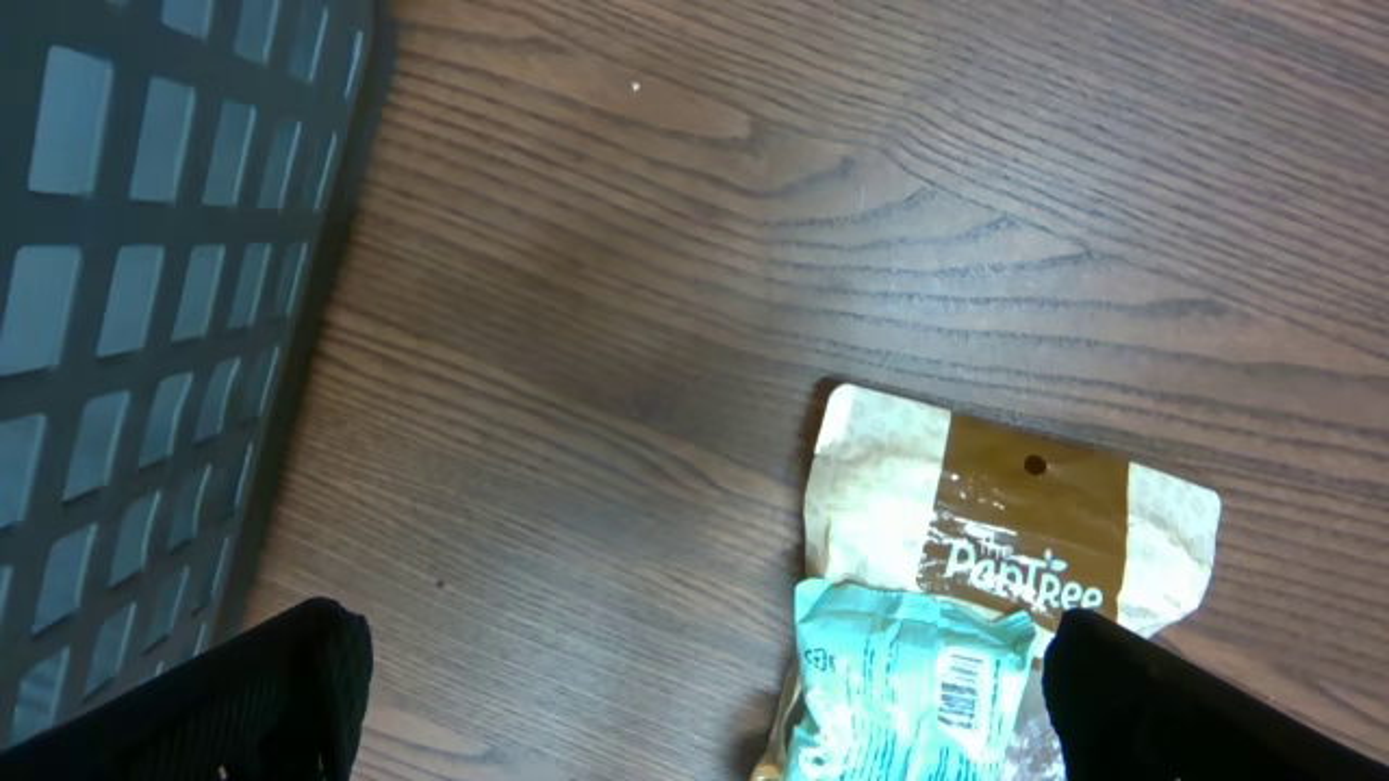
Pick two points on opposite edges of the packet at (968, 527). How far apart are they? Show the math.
True span ≈ 14.8 cm
Endpoints: (807, 484), (1203, 590)
Apparent span = √((1203 - 807)² + (590 - 484)²) = 410 px
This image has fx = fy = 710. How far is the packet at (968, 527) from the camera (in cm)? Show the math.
Depth = focal length · true span / apparent span = 710 · 14.8 / 410 = 25.6 cm
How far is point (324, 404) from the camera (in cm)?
28.4
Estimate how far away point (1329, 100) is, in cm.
24.2
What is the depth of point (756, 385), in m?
0.272
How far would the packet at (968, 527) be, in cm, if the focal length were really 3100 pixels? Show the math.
Depth = focal length · true span / apparent span = 3100 · 14.8 / 410 = 111.9 cm
